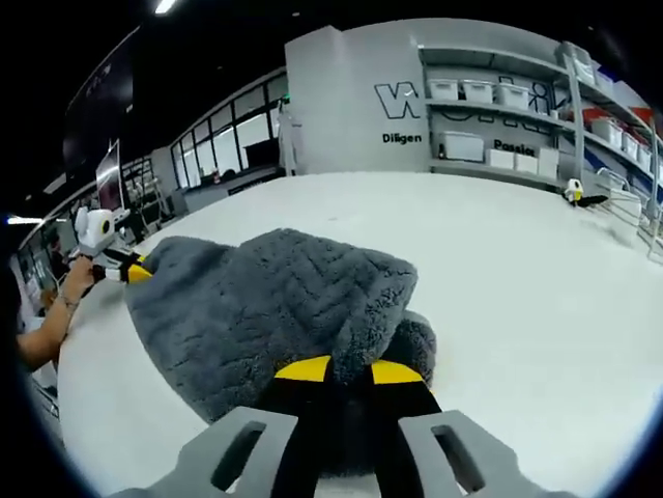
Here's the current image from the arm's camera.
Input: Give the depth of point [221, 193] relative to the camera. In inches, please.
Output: It's 80.1 inches away.
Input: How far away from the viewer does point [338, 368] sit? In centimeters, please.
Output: Close to 9.7 centimeters.
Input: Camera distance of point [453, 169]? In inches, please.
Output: About 80.9 inches.
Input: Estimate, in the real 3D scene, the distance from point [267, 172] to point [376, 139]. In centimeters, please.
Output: I'd say 135.4 centimeters.
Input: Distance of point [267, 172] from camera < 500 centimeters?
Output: yes
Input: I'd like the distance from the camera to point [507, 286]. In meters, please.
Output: 0.183 meters or so.
